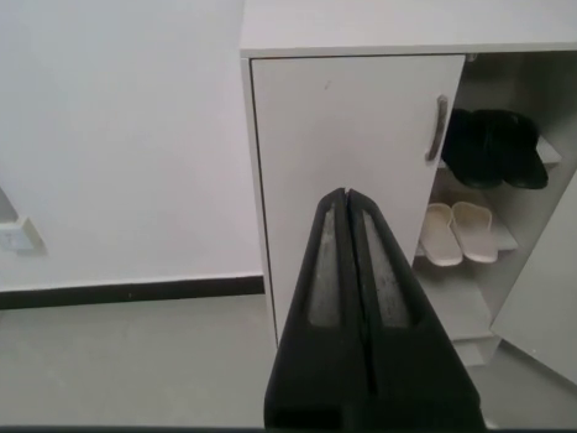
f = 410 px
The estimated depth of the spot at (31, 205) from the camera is 90.2 cm.
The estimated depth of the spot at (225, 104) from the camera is 76.3 cm.
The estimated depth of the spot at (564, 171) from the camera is 62.7 cm.
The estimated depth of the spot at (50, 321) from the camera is 108.5 cm.
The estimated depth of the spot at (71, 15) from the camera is 66.2 cm.
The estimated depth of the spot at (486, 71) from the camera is 75.2 cm.
